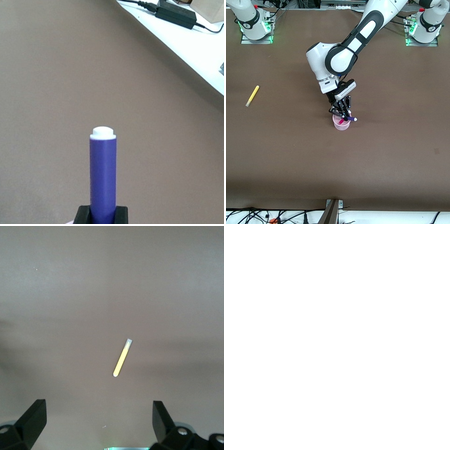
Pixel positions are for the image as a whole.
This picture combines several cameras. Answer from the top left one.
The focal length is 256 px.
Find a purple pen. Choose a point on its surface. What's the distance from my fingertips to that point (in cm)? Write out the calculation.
Where the fingertips would meet: pixel (102, 222), depth ≈ 16.4 cm
Purple pen: pixel (102, 182), depth ≈ 14.5 cm
Ahead = object depth − fingertip depth = 14.5 − 16.4 = -1.9 cm
Right of the fingertips ≈ 0.1 cm
Down from the fingertips ≈ -3.0 cm
Straight-line distance = √(ahead² + right² + down²) = √((-1.9)² + 0.1² + (-3.0)²) = 3.6 cm
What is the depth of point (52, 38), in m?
0.45
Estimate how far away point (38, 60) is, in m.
0.41
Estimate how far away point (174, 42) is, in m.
0.59
